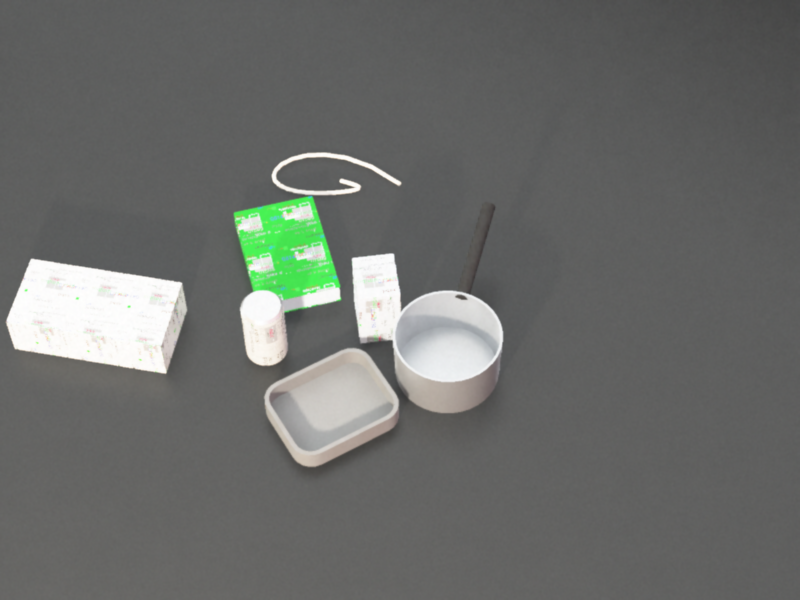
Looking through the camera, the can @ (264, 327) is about two hundred seventy-six centimetres away.
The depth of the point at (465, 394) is two hundred seventy-six centimetres.
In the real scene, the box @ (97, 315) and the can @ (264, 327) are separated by twenty-seven centimetres, point to point.
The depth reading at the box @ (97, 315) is two hundred eighty-two centimetres.
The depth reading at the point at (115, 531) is two hundred sixty-eight centimetres.
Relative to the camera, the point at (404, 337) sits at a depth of two hundred eighty-five centimetres.
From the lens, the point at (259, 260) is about two hundred ninety-three centimetres away.
